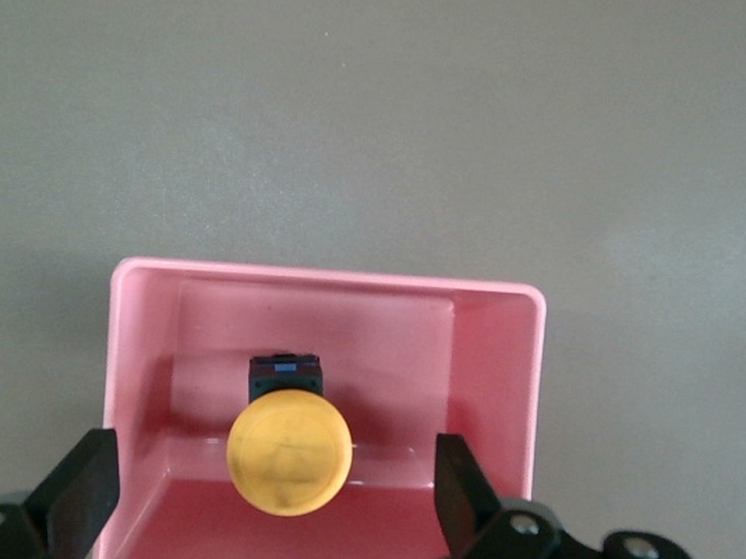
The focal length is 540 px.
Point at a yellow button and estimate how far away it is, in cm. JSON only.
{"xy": [289, 456], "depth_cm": 16.4}
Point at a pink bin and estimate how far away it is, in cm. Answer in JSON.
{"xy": [495, 332], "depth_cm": 21.0}
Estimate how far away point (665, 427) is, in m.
0.258
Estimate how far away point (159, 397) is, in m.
0.222
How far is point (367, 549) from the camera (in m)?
0.206
